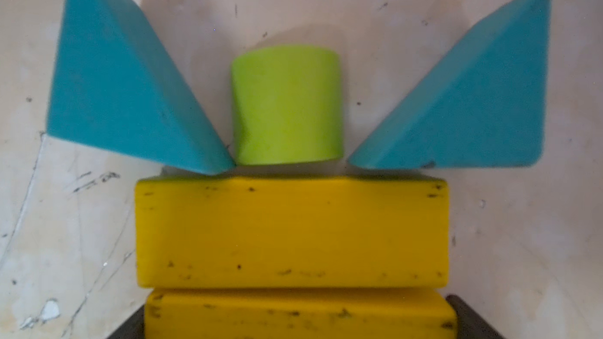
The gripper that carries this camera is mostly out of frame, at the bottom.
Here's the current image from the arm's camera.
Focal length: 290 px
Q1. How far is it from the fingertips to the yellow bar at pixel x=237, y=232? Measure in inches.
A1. 1.4

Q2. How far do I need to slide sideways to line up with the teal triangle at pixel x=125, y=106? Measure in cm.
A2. left 4.0

